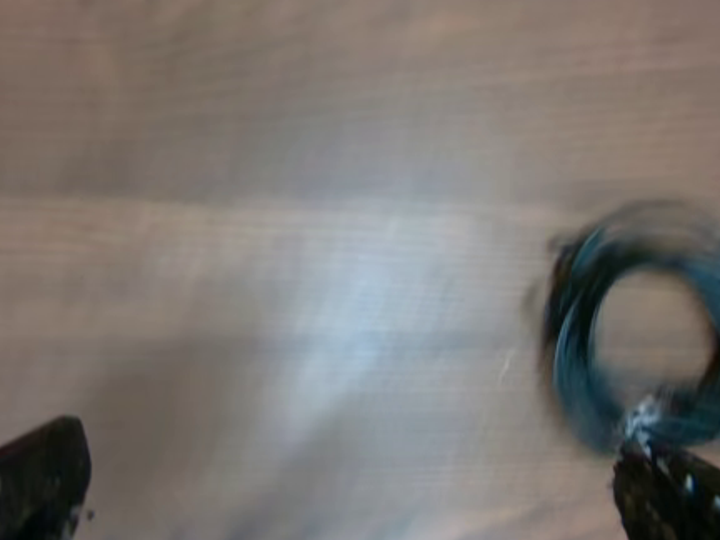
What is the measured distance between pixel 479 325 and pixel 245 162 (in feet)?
0.50

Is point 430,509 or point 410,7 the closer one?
point 430,509

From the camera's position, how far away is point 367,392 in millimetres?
279

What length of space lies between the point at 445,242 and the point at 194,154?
14.3cm

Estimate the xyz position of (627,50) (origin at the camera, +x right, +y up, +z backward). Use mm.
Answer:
(170, 140, -339)

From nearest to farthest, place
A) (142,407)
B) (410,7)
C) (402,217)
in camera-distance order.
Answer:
1. (142,407)
2. (402,217)
3. (410,7)

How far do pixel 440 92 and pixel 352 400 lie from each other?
0.18 meters

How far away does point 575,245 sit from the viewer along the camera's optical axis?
0.31 metres

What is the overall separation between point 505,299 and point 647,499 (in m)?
0.22

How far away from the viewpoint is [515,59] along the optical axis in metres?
0.33

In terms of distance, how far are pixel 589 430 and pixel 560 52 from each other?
0.23m

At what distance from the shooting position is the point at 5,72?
27.5 cm

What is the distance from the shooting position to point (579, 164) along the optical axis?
32.0 centimetres

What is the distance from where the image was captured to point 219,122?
289 millimetres

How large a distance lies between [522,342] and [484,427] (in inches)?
1.98

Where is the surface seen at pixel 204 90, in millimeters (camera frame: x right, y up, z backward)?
(-84, 97, -290)

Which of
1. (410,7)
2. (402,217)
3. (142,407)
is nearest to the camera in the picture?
(142,407)

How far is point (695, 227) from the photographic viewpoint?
32.6cm

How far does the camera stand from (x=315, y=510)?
0.871 feet

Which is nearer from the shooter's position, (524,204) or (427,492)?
(427,492)

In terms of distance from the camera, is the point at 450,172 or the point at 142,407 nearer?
the point at 142,407

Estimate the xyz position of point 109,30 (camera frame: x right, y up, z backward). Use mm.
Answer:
(-135, 129, -287)

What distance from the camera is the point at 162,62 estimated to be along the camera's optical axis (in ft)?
0.95
